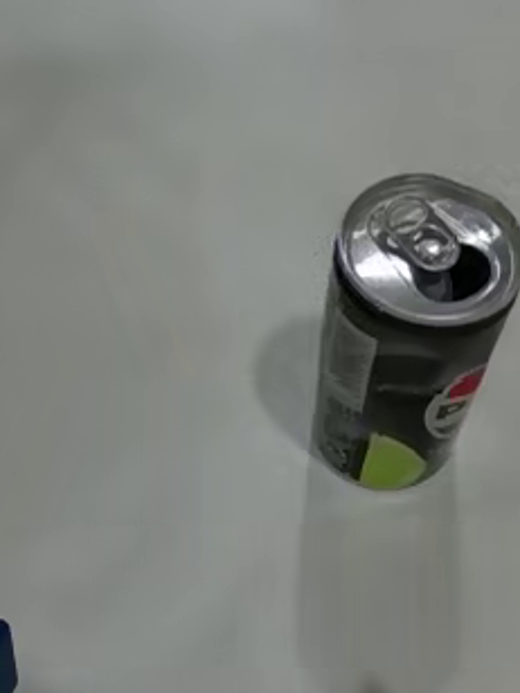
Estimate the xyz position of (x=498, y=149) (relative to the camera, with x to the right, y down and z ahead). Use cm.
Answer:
(10.9, -8.9, 39.8)

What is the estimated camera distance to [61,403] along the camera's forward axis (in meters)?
0.316

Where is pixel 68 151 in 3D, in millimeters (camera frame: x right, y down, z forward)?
(-80, -82, 386)

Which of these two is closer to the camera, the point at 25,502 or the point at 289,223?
the point at 25,502

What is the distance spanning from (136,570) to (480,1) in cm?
34.5

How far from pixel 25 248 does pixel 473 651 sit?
224 millimetres

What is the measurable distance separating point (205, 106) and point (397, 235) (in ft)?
0.649

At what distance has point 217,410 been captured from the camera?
31.6 cm

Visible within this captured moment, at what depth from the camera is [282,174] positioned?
0.384m

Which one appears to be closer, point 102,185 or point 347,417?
point 347,417

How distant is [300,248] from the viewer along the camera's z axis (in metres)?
0.361

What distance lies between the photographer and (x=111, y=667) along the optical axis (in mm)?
264

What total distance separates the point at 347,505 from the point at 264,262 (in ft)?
0.357

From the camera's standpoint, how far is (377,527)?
29.3 centimetres

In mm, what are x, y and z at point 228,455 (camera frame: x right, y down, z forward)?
(-10, 38, 306)

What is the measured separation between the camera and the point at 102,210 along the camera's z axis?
368mm

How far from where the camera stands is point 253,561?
11.20 inches

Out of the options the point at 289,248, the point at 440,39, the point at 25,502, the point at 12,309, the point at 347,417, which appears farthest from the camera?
the point at 440,39

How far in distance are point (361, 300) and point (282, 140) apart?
0.188 metres

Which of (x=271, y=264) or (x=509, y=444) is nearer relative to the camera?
(x=509, y=444)

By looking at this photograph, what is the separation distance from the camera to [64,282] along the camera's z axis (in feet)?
1.136

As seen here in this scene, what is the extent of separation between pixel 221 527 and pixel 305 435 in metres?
0.045

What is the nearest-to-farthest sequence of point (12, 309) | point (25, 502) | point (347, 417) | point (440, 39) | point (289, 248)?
point (347, 417) → point (25, 502) → point (12, 309) → point (289, 248) → point (440, 39)
